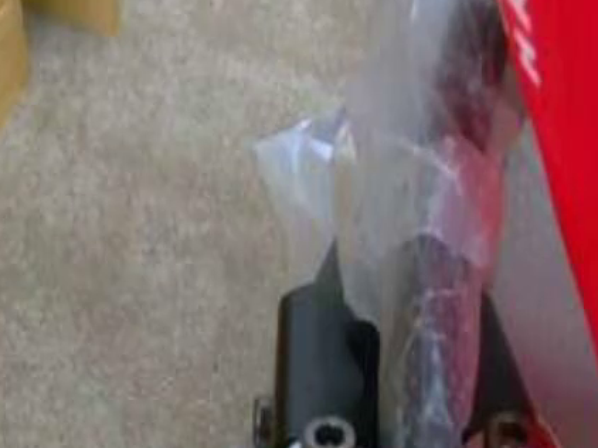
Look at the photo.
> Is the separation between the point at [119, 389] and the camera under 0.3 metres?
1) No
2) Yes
1)
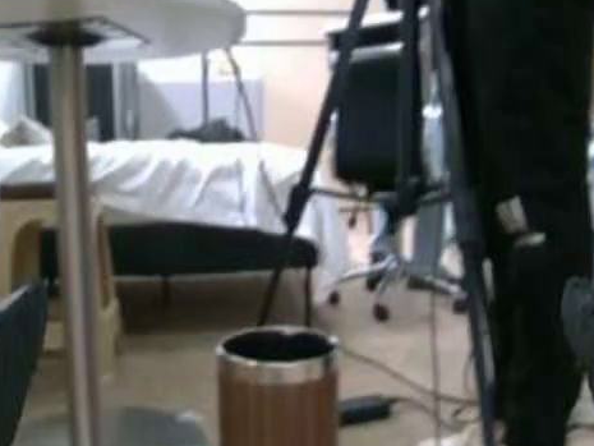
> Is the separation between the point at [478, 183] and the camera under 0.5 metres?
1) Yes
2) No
2)
